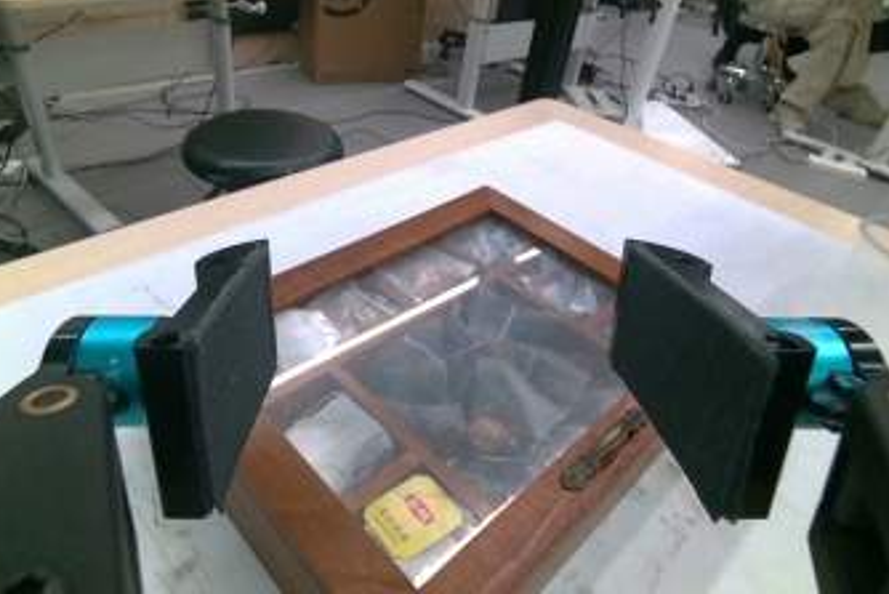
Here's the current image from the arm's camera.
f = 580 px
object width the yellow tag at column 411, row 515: 0.1 feet
